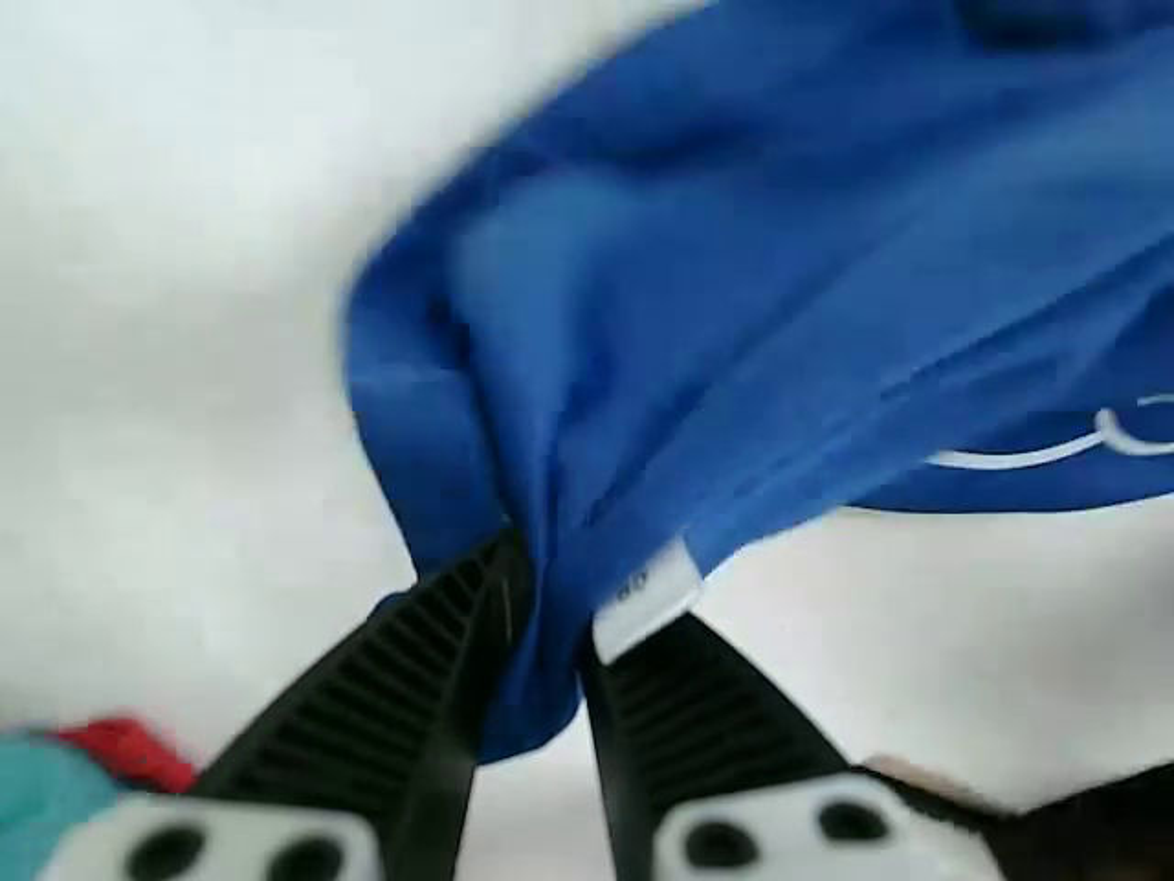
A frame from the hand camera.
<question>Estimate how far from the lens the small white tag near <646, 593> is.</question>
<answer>10.8 cm.</answer>
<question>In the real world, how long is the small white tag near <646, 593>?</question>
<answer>1.8 cm.</answer>
